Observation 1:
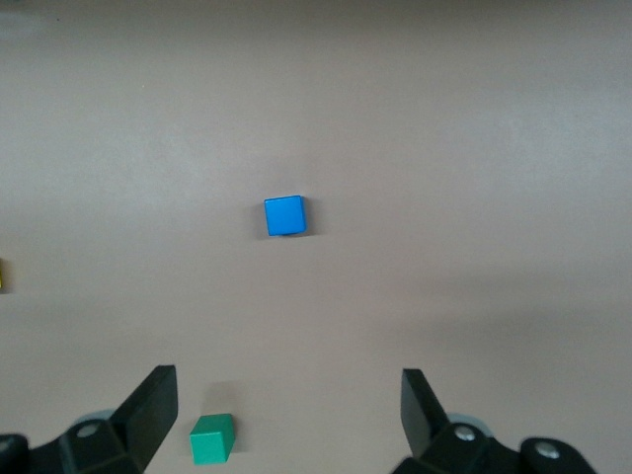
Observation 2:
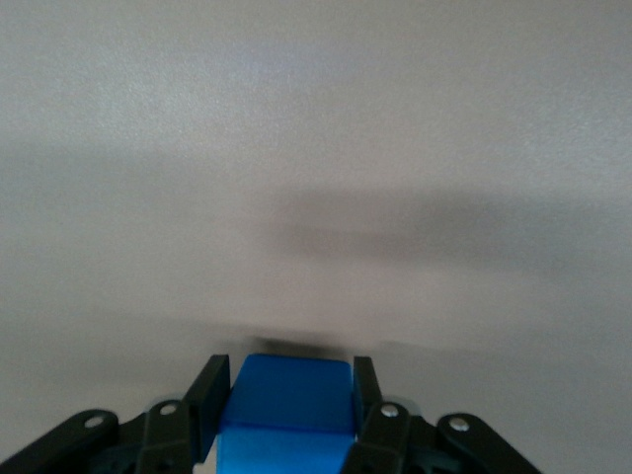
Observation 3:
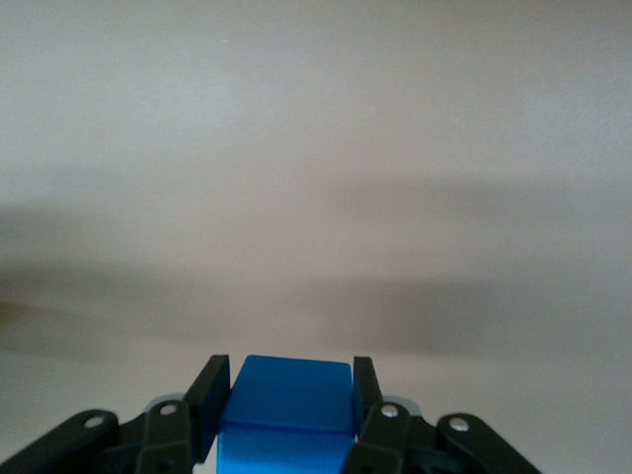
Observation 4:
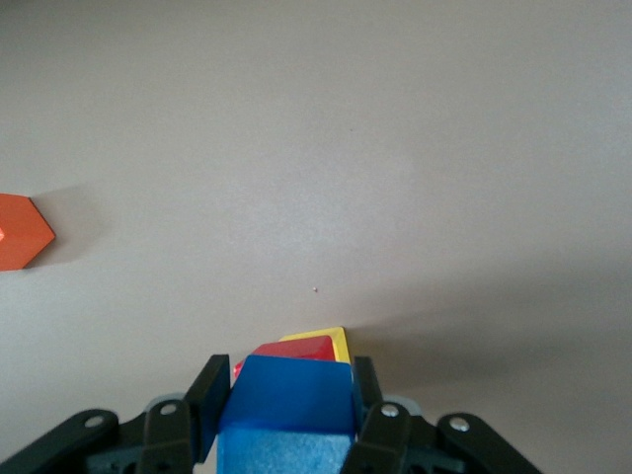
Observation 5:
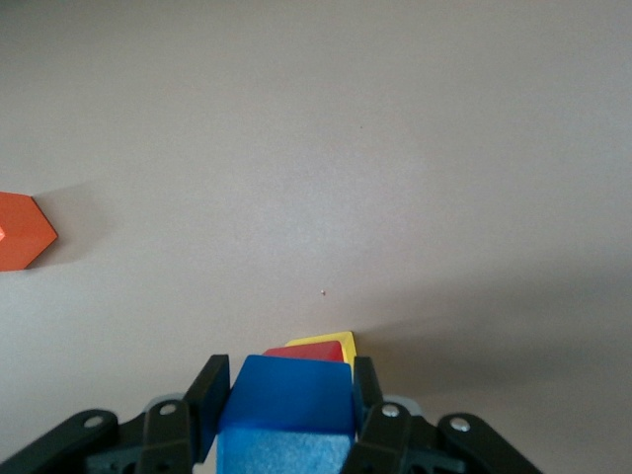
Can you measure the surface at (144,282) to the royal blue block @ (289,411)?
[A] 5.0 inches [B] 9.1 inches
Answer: [B]
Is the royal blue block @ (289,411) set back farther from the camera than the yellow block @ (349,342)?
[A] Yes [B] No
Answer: [B]
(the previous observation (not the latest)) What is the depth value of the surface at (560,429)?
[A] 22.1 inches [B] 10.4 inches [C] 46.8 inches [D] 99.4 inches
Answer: [B]
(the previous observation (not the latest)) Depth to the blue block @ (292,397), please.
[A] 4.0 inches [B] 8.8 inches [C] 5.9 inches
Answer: [C]
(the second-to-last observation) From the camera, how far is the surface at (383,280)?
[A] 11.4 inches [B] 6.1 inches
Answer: [A]
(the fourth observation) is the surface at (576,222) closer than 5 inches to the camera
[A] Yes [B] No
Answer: [B]
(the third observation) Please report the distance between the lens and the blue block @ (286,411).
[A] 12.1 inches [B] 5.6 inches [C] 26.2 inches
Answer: [B]
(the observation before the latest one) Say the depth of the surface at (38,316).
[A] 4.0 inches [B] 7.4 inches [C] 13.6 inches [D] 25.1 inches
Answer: [C]
